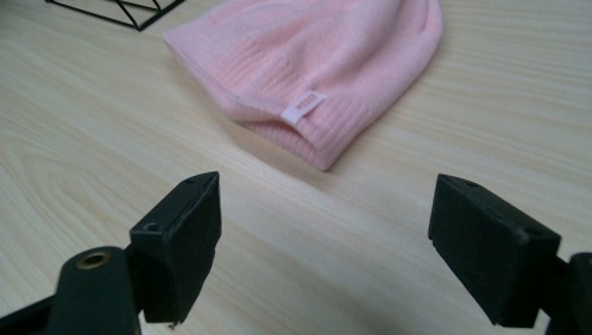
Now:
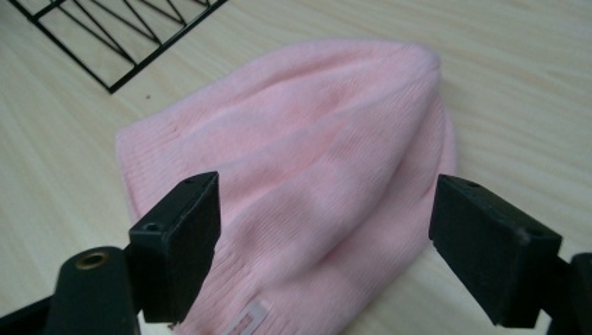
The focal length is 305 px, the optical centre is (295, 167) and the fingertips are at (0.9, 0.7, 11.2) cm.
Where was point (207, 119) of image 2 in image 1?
[241, 12]
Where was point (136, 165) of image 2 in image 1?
[186, 44]
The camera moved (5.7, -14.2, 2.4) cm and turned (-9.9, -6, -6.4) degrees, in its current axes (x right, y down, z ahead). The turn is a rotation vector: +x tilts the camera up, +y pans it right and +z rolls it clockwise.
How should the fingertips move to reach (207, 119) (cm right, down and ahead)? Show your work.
Match in image 1: (241, 12)
Lens distortion: small
Without the rotation = (241, 12) rotated by (9.9, 6, 6.4) degrees = (292, -63)
Shift in y = -63 - 119 = -182 px
Pixels from centre = -63 - 167 = -230 px
Depth = (focal length * move down - pixels from centre * move ahead) / shift = (305 * (-14.2) - (-230) * 2.4) / (-182) = (-4331 - (-552)) / (-182) = -3779 / (-182) = 20.8 cm
Right of the camera = (x - centre x) * depth / focal length = (207 - 295) * 20.8 / 305 = -6.0 cm
Down from the camera = (y - centre y) * depth / focal length = (119 - 167) * 20.8 / 305 = -3.3 cm
Offset = (right, down, depth) - fingertips = (-6.0, -3.3, 20.8) - (0.9, 0.7, 11.2) = (-6.9, -4.0, 9.6) cm
Between the fingers? no
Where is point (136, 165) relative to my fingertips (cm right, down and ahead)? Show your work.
Match in image 1: (186, 44)
Lens distortion: small
Without the rotation = (186, 44) rotated by (9.9, 6, 6.4) degrees = (231, -28)
Shift in y = -28 - 165 = -193 px
Pixels from centre = -28 - 167 = -195 px
Depth = (focal length * move down - pixels from centre * move ahead) / shift = (305 * (-14.2) - (-195) * 2.4) / (-193) = (-4331 - (-468)) / (-193) = -3863 / (-193) = 20.0 cm
Right of the camera = (x - centre x) * depth / focal length = (136 - 295) * 20.0 / 305 = -10.4 cm
Down from the camera = (y - centre y) * depth / focal length = (165 - 167) * 20.0 / 305 = -0.1 cm
Offset = (right, down, depth) - fingertips = (-10.4, -0.1, 20.0) - (0.9, 0.7, 11.2) = (-11.3, -0.8, 8.8) cm
Between the fingers? no
